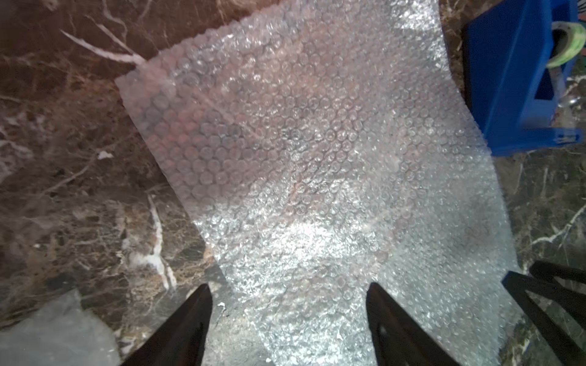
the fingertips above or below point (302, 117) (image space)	Below.
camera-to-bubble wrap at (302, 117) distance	18.5 centimetres.
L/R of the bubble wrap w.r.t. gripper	Right.
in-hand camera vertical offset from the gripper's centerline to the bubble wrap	5.0 centimetres up.
